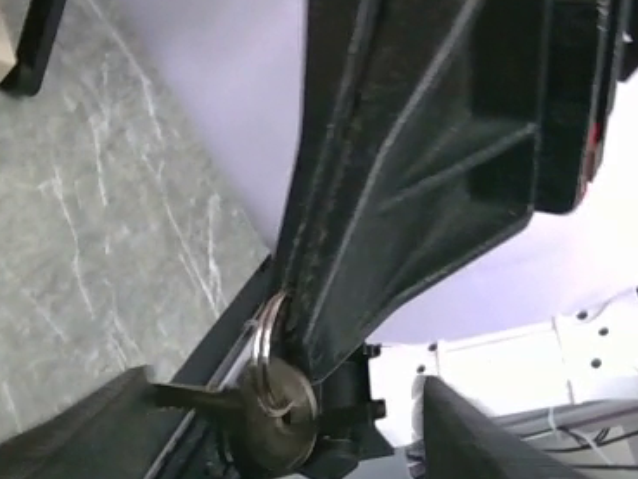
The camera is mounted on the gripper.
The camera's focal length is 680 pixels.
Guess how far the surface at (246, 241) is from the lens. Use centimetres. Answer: It's about 71.4 centimetres away.
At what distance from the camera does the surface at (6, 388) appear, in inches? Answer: I'd say 15.7 inches.
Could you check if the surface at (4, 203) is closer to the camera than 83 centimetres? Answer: yes
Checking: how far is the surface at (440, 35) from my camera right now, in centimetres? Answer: The camera is 12.6 centimetres from the surface at (440, 35).
